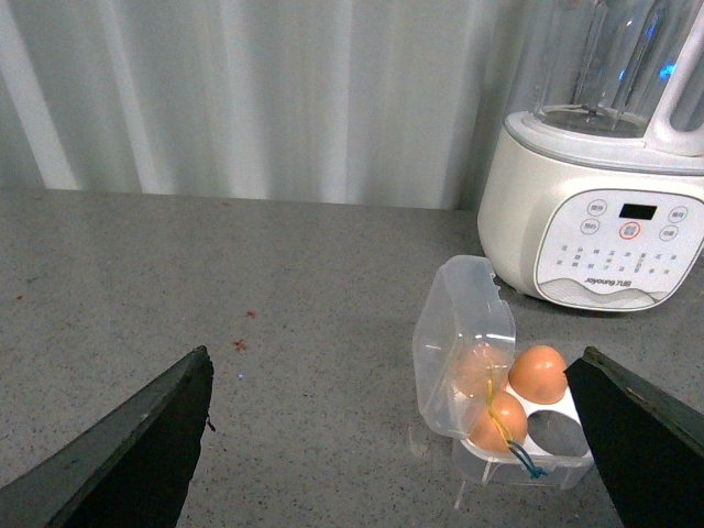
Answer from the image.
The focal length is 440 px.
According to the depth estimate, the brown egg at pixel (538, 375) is 31.8 centimeters from the camera.
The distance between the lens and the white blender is 39.1 centimeters.
